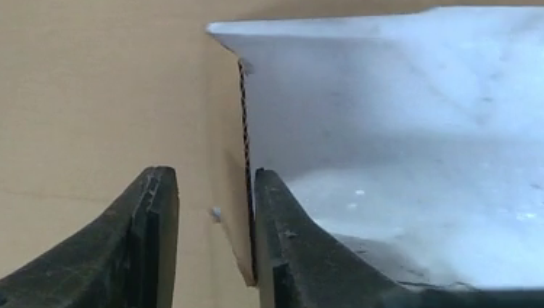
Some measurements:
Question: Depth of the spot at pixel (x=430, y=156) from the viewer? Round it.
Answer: 7 inches

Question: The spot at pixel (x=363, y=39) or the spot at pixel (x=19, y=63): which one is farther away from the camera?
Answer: the spot at pixel (x=19, y=63)

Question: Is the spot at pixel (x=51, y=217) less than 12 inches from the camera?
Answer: yes

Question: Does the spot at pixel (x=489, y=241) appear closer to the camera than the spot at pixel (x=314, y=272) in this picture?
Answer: no

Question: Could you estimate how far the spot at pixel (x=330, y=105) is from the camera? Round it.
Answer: 7 inches

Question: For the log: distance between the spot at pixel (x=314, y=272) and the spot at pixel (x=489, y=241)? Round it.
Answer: 4 inches

